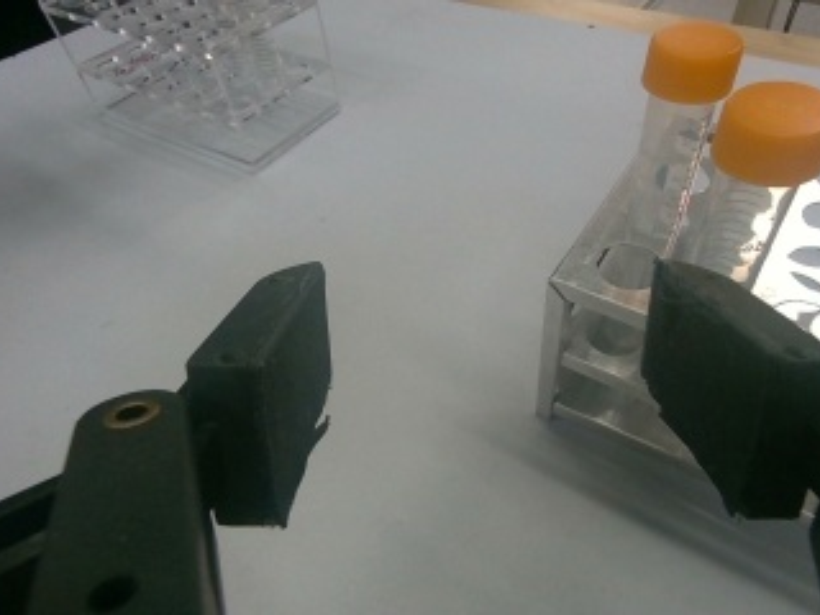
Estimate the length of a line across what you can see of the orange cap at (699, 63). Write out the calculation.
True size ≈ 1.9 cm
Opposite edges: (648, 51), (733, 72)
Size in pixels = √((733 - 648)² + (72 - 51)²) = 88 px
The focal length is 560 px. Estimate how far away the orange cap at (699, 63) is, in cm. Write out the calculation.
Depth = focal length × true size / size in pixels = 560 × 1.9 / 88 = 12.1 cm
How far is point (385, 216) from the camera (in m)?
0.292
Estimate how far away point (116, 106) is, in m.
0.388
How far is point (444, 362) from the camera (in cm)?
22.8
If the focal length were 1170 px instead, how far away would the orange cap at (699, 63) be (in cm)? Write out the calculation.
Depth = focal length × true size / size in pixels = 1170 × 1.9 / 88 = 25.3 cm
